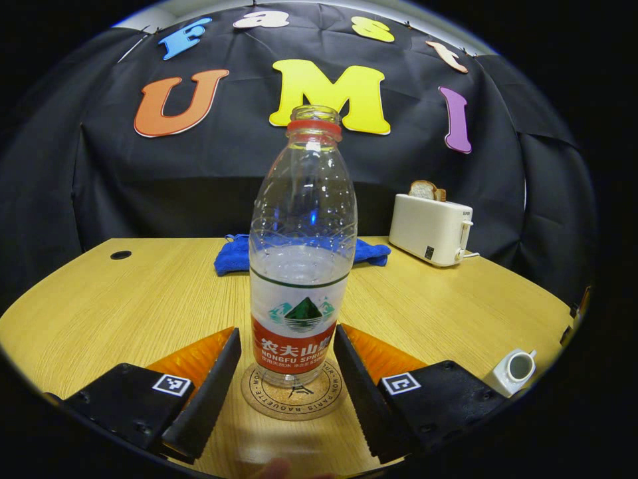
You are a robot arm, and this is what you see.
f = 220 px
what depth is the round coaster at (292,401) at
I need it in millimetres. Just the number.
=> 103
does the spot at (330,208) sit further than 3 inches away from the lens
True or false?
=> True.
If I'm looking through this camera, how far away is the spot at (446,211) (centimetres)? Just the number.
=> 37.3
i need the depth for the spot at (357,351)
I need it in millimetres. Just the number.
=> 107
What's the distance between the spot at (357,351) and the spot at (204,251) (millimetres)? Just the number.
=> 375
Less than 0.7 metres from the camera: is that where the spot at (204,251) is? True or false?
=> True.
